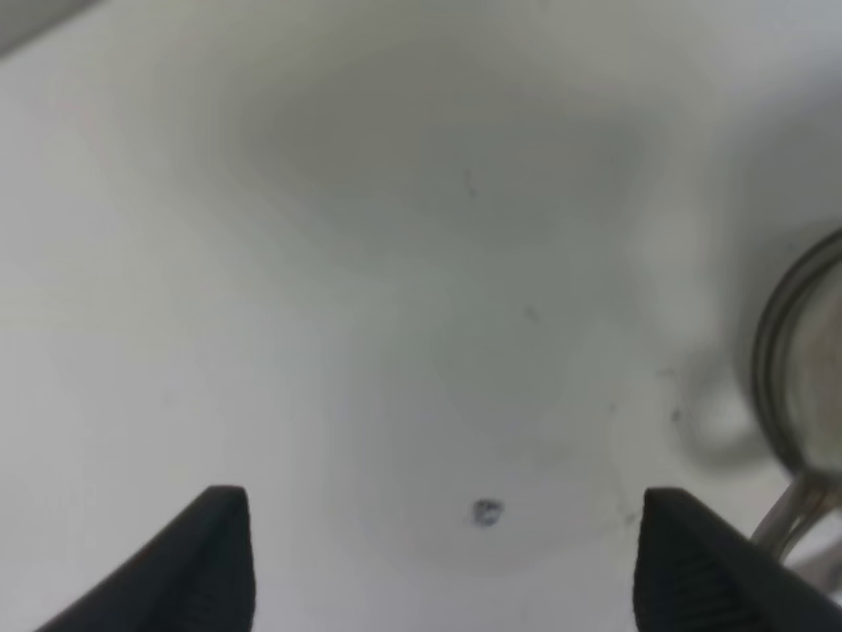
Q: How far is the handle @ (808, 499) from the end of the gripper fingers, in cm? Roughly is fine.
A: 15
